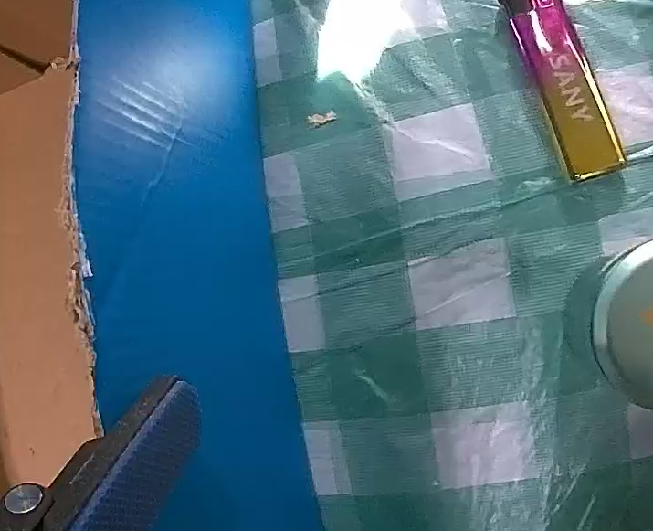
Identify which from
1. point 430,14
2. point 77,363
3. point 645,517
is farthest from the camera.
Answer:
point 77,363

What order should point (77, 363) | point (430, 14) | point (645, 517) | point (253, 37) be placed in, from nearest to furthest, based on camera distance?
point (645, 517), point (430, 14), point (253, 37), point (77, 363)

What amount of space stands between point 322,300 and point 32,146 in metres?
0.17

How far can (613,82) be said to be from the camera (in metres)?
0.17

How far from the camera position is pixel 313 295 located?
20.6 cm

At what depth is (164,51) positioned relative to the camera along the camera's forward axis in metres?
0.15

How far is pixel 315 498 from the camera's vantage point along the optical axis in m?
0.20

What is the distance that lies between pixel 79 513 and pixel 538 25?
7.64 inches

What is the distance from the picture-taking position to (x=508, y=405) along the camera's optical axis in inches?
7.20

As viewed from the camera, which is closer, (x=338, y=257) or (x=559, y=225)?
(x=559, y=225)

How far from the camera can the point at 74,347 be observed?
240 mm

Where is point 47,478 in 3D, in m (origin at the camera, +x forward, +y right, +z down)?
(0.247, -0.146, 0.109)

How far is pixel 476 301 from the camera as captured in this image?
188 mm

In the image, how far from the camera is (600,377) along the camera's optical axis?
17.3 centimetres

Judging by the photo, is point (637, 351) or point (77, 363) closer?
point (637, 351)

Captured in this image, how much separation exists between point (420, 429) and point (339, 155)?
10.4 centimetres

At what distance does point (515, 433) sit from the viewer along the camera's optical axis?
18.2 cm

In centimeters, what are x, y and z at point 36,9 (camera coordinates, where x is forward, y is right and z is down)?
(19.9, -12.9, -10.3)

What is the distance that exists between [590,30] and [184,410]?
18.4cm

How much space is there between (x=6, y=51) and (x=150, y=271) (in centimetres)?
18.4

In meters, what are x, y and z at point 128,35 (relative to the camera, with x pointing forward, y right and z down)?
(0.129, -0.053, -0.057)

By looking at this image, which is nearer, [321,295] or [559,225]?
[559,225]

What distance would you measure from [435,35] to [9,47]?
19.9cm
